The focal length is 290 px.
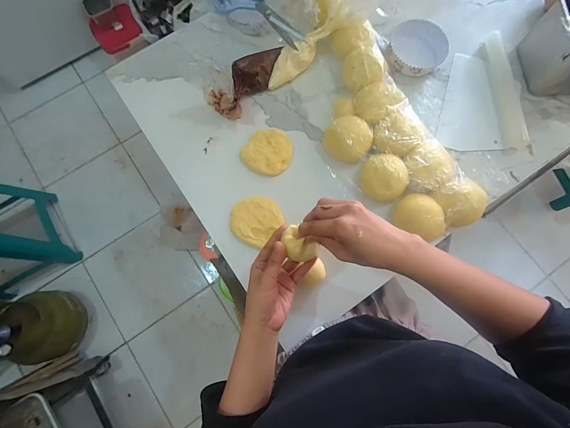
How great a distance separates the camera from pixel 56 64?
1345 millimetres

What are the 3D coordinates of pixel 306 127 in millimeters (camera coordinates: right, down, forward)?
(38, -152, 519)

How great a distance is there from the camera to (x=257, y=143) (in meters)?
0.50

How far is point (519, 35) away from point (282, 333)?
2.262 ft

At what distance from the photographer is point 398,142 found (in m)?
0.46

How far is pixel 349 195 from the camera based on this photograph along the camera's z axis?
1.615ft

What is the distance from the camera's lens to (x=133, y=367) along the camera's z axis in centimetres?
122.8

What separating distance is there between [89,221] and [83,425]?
2.667 ft

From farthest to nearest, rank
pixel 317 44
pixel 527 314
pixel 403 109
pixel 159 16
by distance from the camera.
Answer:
pixel 159 16
pixel 317 44
pixel 403 109
pixel 527 314

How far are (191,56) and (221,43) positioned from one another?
6.1 cm

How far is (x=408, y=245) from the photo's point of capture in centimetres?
31.3

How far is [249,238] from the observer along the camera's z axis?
47.3cm

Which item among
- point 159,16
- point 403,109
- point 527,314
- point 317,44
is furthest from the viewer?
point 159,16

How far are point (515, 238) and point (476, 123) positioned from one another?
103.0 cm

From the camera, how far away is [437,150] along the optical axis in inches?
18.16

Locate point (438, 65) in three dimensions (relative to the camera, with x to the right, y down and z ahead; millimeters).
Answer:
(281, -272, 539)

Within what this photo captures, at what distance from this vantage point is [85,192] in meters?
1.34

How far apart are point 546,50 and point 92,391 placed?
1.61 m

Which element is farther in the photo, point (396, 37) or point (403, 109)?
point (396, 37)

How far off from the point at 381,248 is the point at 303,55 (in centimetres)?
37.8

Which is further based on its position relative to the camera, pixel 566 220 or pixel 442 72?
pixel 566 220

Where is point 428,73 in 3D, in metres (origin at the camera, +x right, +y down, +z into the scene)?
(0.261, -0.257, 0.538)

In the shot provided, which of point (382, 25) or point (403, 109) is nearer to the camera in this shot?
point (403, 109)
